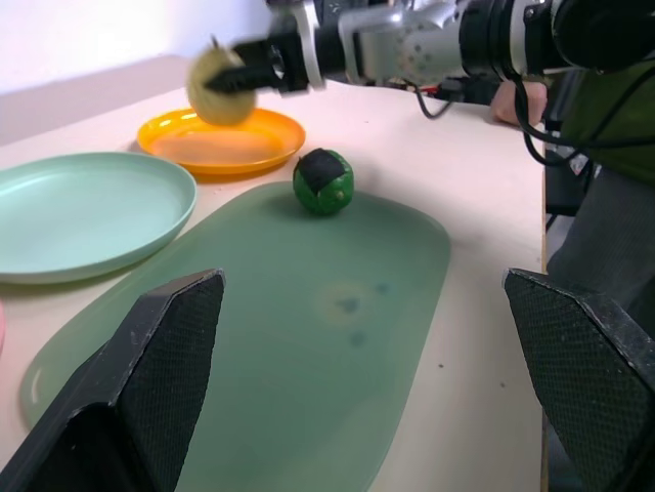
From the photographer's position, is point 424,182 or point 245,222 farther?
point 424,182

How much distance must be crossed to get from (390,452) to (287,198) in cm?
26.4

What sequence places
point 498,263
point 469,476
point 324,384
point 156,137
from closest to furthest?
1. point 469,476
2. point 324,384
3. point 498,263
4. point 156,137

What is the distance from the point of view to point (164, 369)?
68 mm

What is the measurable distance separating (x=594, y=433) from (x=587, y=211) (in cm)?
86.7

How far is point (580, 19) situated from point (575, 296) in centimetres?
25.9

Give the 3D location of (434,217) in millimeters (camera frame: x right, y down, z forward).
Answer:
(105, -30, 399)

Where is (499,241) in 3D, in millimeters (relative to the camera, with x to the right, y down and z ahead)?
(160, -6, 373)

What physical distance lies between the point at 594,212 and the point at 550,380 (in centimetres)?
83.8

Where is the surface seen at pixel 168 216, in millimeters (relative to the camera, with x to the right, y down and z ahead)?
(-142, -28, 360)

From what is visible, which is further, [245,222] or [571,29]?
[245,222]

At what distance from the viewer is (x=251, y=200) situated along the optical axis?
1.317 feet

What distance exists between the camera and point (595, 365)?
0.226 ft

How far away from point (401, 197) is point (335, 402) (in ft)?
0.843

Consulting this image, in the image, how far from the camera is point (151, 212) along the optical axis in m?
0.366

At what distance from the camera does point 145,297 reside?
75 mm

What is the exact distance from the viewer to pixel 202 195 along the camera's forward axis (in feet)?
1.333

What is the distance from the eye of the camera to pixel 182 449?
0.075 m

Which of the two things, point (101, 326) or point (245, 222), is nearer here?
point (101, 326)

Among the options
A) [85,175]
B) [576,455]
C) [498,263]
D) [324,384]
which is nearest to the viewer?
[576,455]

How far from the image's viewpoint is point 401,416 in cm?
22.2

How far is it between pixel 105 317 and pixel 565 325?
0.265 m

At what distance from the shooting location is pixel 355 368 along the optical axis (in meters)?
0.245
